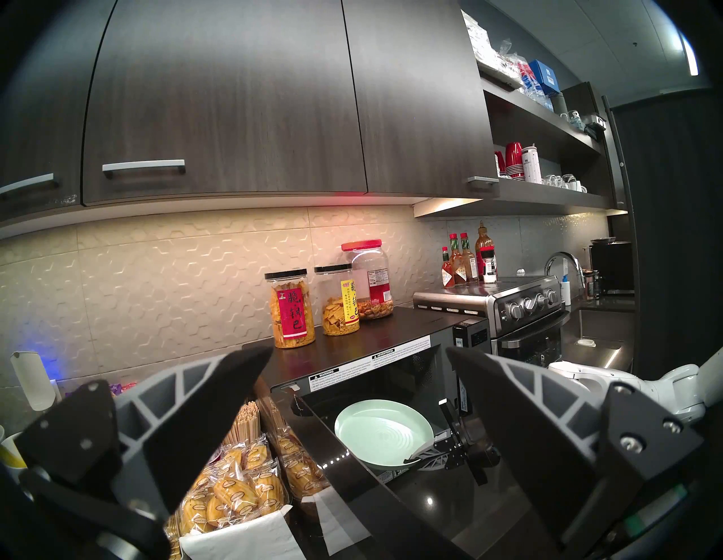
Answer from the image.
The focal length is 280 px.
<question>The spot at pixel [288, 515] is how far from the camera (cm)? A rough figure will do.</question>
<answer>Around 38cm.</answer>
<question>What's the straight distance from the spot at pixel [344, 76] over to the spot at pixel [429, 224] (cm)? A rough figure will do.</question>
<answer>Roughly 69cm in a straight line.</answer>
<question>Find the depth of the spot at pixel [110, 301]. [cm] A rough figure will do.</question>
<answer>The depth is 57cm.</answer>
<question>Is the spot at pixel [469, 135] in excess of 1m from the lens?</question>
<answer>no</answer>
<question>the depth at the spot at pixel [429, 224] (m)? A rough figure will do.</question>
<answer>The camera is 1.09m from the spot at pixel [429, 224].</answer>
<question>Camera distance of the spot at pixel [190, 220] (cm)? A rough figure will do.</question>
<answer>Maybe 67cm.</answer>
